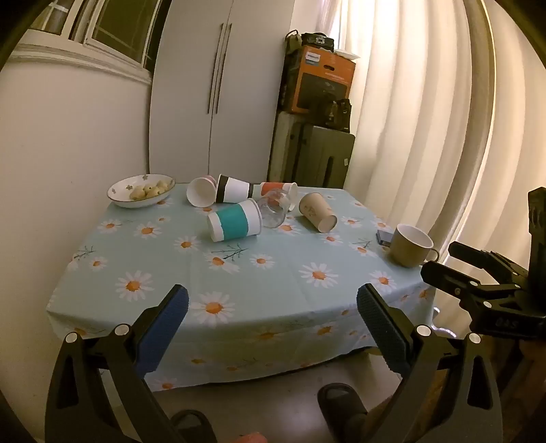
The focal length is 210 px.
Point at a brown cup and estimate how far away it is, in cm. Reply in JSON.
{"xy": [317, 212], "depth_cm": 47.3}
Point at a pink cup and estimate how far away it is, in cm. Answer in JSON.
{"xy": [201, 191], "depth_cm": 49.4}
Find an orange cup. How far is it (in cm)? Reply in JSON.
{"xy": [277, 188], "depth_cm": 50.6}
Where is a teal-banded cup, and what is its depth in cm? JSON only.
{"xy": [235, 220], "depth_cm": 37.7}
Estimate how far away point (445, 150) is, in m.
0.650
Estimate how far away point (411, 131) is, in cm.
86.8
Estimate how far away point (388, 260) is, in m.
0.423
